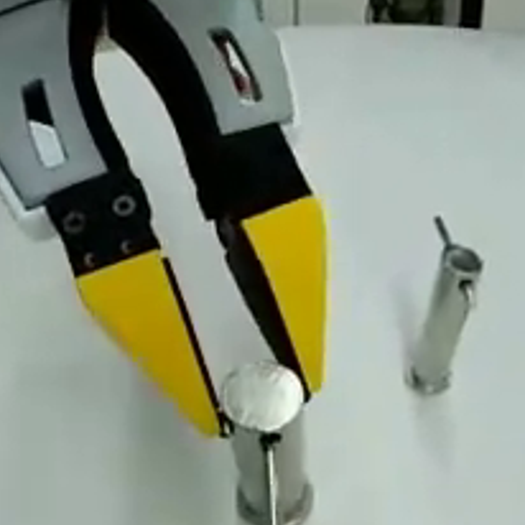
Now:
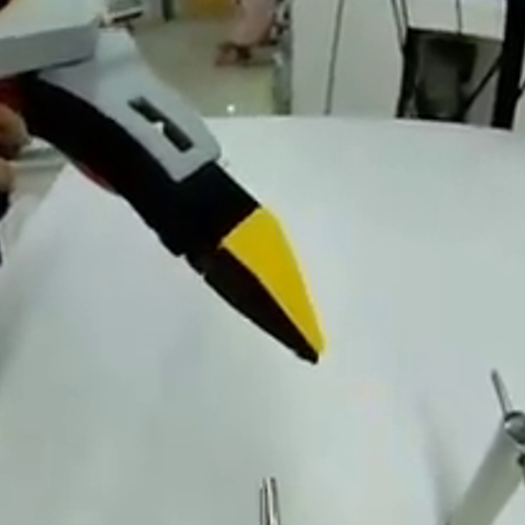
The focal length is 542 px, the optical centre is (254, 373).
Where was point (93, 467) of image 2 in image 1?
[91, 346]
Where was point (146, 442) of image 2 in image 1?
hidden
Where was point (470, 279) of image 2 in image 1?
[430, 159]
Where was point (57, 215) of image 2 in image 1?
hidden
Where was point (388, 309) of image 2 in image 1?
[352, 189]
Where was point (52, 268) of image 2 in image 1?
hidden
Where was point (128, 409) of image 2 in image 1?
hidden
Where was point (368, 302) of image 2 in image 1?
[333, 183]
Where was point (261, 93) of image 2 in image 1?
hidden
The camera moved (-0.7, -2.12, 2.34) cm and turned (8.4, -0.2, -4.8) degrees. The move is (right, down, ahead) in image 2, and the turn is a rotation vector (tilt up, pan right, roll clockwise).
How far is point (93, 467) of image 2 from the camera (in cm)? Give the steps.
In image 1: (91, 346)
Lens distortion: too large to triangulate
Depth by eye ≈ 20.1 cm
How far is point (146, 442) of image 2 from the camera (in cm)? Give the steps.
In image 1: hidden, so can't triangulate
Depth by eye ≈ 20.9 cm
